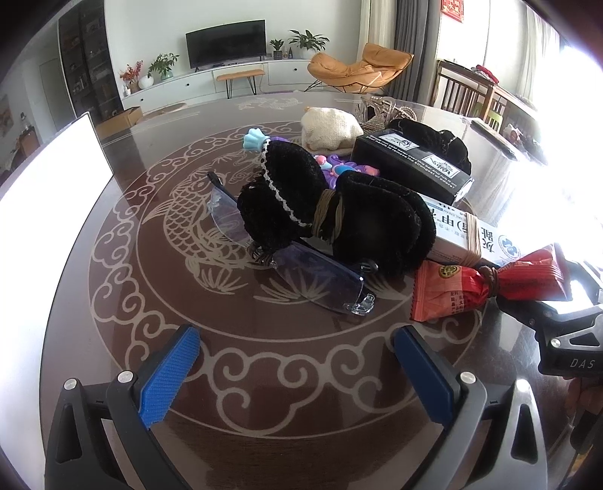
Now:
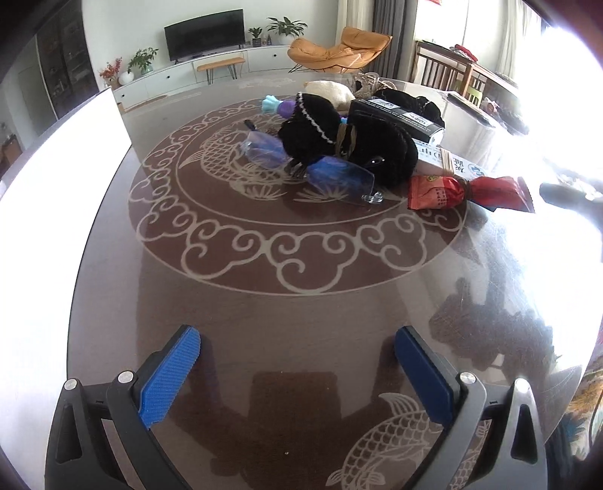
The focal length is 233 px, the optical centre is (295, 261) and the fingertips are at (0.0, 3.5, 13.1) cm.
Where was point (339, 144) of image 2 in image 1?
[318, 226]
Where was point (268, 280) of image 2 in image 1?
[207, 410]
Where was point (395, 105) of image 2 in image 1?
[413, 144]
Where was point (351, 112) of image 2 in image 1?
[355, 152]
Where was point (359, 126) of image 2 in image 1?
[350, 198]
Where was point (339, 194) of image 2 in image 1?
[315, 292]
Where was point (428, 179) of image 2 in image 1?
[441, 272]
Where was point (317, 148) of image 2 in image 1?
[287, 233]
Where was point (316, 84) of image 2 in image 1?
[315, 113]
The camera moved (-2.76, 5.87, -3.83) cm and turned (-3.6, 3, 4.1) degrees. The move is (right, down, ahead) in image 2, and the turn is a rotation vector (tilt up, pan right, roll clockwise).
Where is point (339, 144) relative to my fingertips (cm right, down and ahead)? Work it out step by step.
Same point in image 1: (318, 226)
Lens distortion: too large to triangulate
Estimated depth: about 14.8 cm
Right of the camera: about 3.2 cm
Down from the camera: about -8.4 cm
Offset = (right, down, depth) - fingertips = (3.2, -8.4, 14.8) - (0.0, 3.5, 13.1) = (3.2, -11.9, 1.7) cm
If I closed now, would that point be between the fingertips? no
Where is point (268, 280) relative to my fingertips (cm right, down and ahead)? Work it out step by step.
Same point in image 1: (207, 410)
Lens distortion: too large to triangulate
Estimated depth: about 13.1 cm
Right of the camera = (x - centre x) * depth / focal length = (268 - 295) * 13.1 / 233 = -1.5 cm
Down from the camera = (y - centre y) * depth / focal length = (280 - 261) * 13.1 / 233 = 1.1 cm
Offset = (right, down, depth) - fingertips = (-1.5, 1.1, 13.1) - (0.0, 3.5, 13.1) = (-1.5, -2.4, 0.0) cm
If I closed now, would that point be between the fingertips? no
